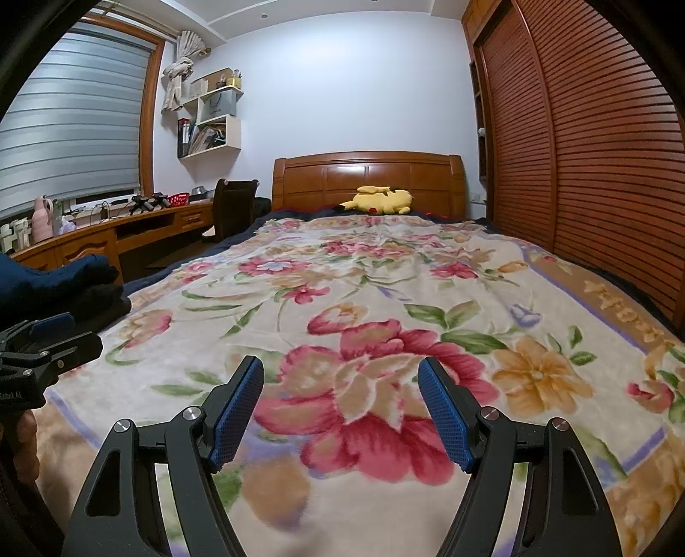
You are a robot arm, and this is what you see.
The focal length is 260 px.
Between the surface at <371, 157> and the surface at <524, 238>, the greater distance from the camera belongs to the surface at <371, 157>.
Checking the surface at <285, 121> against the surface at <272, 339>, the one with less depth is the surface at <272, 339>.
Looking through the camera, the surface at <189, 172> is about 1.84 m away.
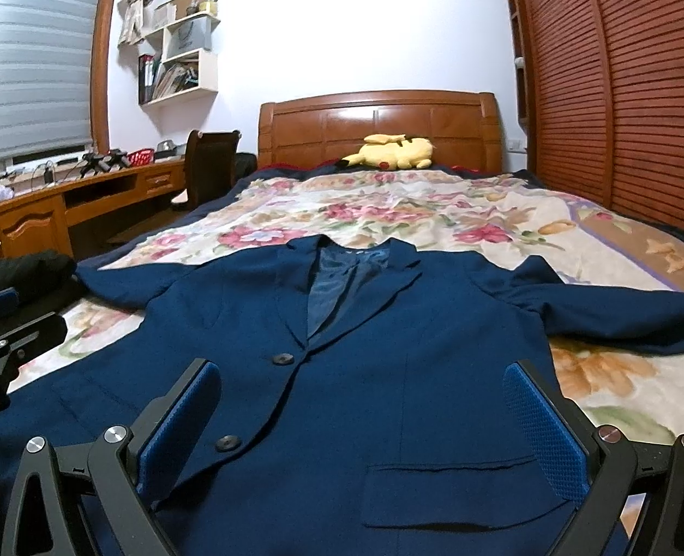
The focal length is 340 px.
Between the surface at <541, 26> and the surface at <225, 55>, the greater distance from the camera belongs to the surface at <225, 55>.
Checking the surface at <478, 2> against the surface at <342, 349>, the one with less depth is the surface at <342, 349>.
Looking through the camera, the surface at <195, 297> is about 0.39 m away.
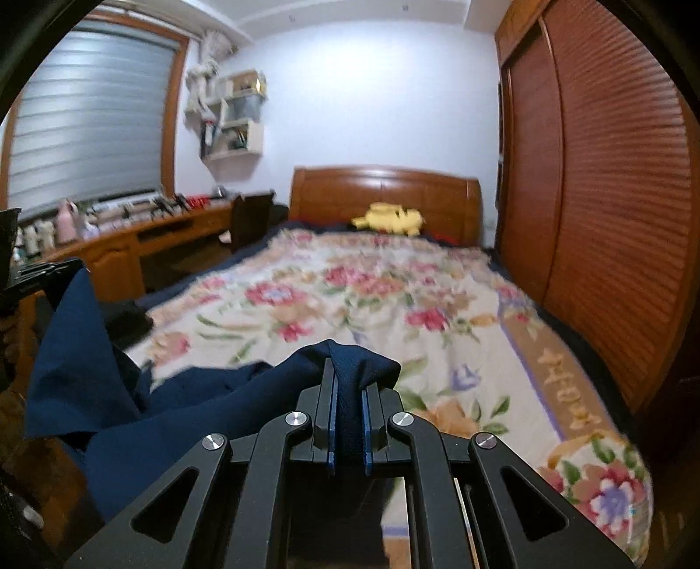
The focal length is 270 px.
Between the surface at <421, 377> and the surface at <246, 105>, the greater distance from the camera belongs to the surface at <246, 105>.
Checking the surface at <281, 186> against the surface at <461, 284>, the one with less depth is the surface at <461, 284>.
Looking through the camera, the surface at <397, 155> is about 1.74 m away.
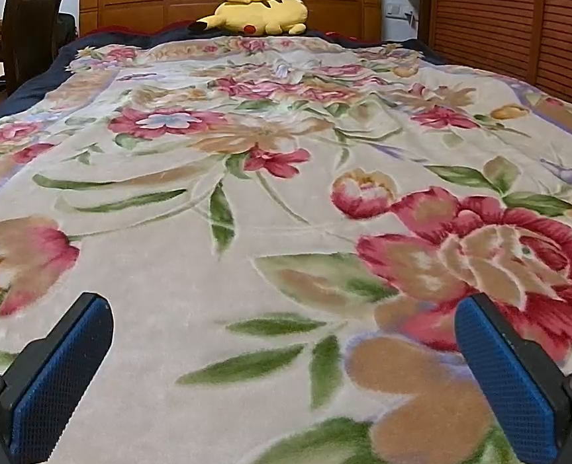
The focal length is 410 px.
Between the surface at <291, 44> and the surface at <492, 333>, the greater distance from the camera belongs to the surface at <291, 44>.
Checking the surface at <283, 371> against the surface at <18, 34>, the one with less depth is the surface at <283, 371>.
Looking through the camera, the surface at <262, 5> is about 1.43 m away.
